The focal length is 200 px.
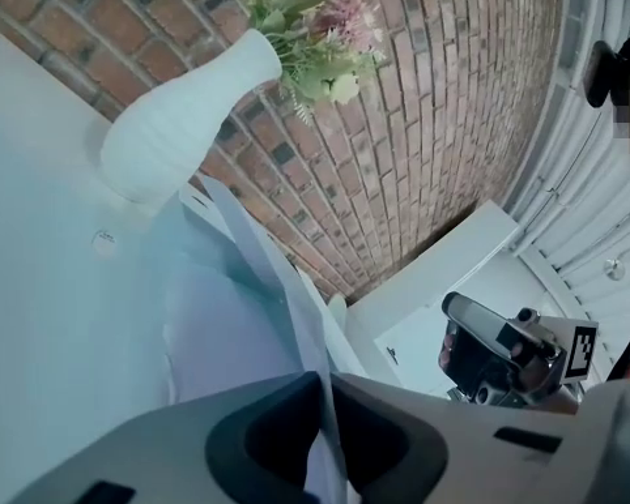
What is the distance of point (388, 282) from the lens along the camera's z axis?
3.776 ft

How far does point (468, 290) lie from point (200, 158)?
9.244 ft

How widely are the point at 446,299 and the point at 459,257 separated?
1.14 m

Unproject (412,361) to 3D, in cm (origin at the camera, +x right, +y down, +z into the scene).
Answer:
(105.5, 116.0, 178.6)

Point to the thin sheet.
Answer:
(256, 267)

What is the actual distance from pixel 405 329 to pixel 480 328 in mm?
2093

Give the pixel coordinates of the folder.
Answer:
(228, 324)

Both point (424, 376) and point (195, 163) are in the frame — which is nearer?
point (195, 163)

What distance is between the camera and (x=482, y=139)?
683 millimetres

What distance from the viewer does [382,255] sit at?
103.6cm

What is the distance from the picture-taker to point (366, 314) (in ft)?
3.67

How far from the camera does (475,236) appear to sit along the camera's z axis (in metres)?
1.04

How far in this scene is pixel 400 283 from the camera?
111.6 cm

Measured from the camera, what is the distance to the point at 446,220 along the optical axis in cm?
113.9

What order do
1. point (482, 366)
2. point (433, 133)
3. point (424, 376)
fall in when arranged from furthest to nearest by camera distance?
point (424, 376), point (433, 133), point (482, 366)

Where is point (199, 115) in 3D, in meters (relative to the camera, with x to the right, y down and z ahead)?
(-0.113, -0.138, 0.162)

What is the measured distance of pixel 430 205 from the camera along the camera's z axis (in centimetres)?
89.1

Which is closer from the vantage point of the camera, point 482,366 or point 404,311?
point 482,366

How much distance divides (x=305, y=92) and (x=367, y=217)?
562mm
